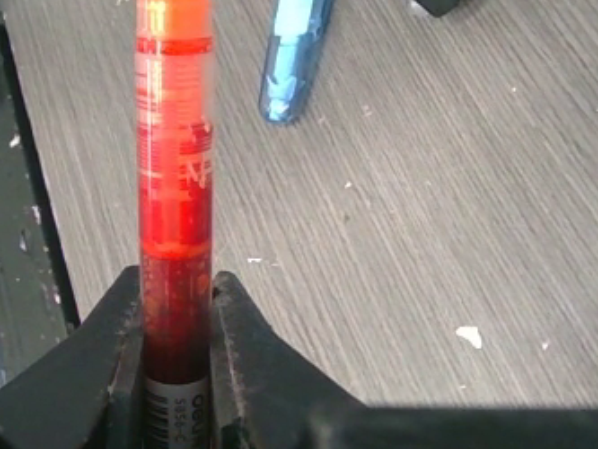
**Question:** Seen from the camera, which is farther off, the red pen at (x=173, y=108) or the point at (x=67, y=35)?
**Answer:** the point at (x=67, y=35)

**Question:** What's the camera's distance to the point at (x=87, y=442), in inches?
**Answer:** 2.6 inches

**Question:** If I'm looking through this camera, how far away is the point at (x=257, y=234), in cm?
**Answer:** 36.6 centimetres

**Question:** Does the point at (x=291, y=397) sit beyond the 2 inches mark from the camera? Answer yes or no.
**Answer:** yes

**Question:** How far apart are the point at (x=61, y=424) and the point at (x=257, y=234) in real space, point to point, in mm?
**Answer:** 293 millimetres

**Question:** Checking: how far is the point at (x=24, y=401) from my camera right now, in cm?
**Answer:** 8.1 centimetres

